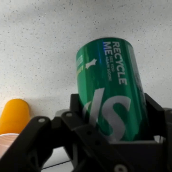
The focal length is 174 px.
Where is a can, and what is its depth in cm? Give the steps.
Location: (108, 69)
Edges: (79, 98), (141, 84)
Size in the image = √((141 − 79)² + (98 − 84)²) = 64 px
Physical size ≈ 5.2 cm
Distance from the camera = focal length × physical size / size in the image = 174 × 5.2 / 64 = 14.1 cm
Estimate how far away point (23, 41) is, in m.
0.34
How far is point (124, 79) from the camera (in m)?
0.13
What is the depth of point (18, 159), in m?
0.08
